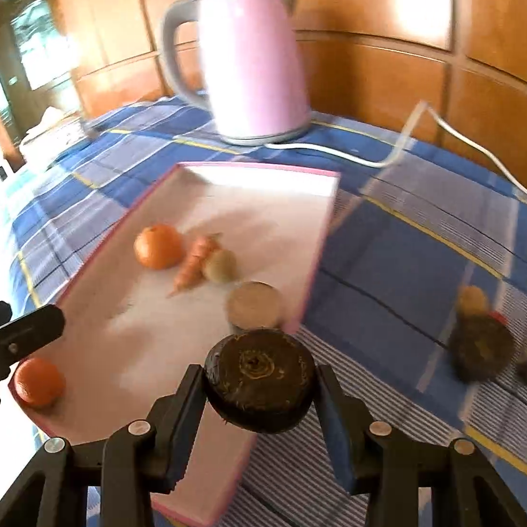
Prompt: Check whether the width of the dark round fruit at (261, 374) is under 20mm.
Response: No

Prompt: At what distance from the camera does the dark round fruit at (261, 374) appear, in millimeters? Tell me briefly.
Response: Around 108mm.

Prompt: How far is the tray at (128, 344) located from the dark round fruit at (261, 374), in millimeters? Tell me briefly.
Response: Around 135mm, point to point.

